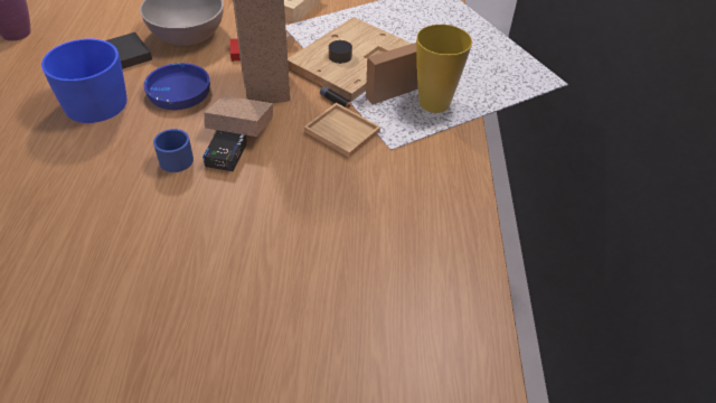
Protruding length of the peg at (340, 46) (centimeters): 2.3 centimeters
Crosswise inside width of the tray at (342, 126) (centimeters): 8.0 centimeters
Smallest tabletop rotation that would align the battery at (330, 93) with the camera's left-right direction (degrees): 41°
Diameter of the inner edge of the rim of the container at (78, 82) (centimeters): 11.6 centimeters
